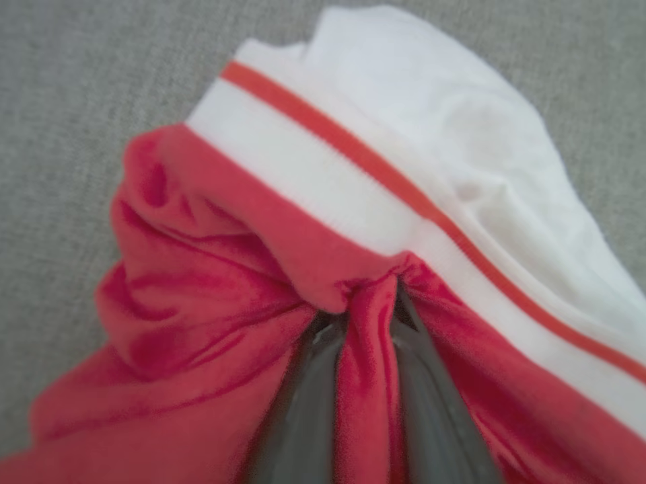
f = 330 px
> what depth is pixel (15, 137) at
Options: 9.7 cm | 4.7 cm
9.7 cm
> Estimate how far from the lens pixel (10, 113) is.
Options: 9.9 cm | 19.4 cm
9.9 cm
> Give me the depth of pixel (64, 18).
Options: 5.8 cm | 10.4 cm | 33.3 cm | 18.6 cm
10.4 cm
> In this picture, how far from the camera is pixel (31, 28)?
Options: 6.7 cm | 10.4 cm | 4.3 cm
10.4 cm
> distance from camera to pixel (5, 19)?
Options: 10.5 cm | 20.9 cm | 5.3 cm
10.5 cm
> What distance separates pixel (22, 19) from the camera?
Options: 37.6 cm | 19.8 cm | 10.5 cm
10.5 cm
